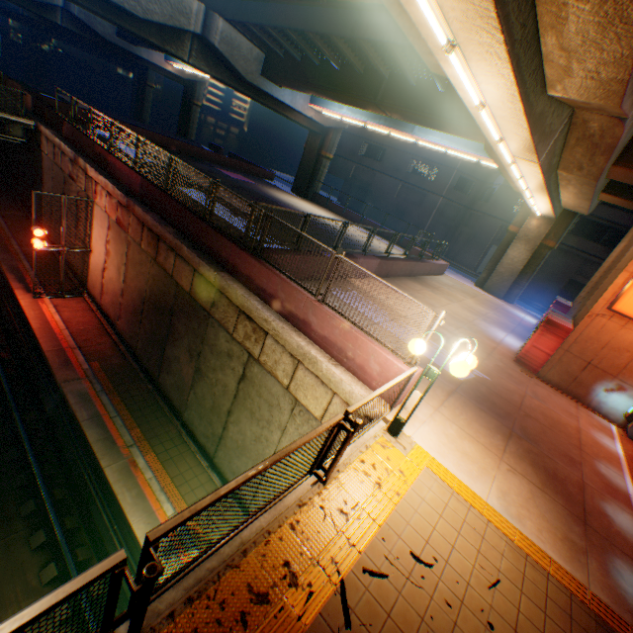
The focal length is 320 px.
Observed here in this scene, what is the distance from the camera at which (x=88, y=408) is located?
10.9m

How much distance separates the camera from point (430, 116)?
52.8 ft

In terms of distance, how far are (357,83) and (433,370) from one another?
19520 mm

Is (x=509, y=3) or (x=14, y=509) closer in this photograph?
(x=509, y=3)

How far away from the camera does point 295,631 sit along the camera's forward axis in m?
2.90

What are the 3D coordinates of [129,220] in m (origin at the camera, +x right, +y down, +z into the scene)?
(-7.38, -3.80, 12.46)

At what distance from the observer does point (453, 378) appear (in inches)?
349

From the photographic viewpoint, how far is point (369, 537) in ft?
12.9

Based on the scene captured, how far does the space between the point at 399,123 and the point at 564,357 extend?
19229mm

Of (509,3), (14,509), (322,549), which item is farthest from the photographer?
(14,509)

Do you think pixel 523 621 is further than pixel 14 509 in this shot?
No

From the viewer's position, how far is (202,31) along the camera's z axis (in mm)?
19203

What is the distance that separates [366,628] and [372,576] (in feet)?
1.60

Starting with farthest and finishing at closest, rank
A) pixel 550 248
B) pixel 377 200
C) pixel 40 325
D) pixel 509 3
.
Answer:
pixel 377 200 > pixel 550 248 > pixel 40 325 > pixel 509 3

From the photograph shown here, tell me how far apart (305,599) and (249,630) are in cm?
59

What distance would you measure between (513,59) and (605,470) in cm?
900

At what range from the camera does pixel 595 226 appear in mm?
28797

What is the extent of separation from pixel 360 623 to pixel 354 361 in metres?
4.30

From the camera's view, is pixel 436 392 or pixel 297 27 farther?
pixel 297 27

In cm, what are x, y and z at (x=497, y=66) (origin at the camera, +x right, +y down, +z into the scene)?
(310, -429, 544)

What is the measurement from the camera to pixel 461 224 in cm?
3728

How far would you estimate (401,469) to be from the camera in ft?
16.8

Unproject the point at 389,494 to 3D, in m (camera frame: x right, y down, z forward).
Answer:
(1.06, 2.59, 4.62)
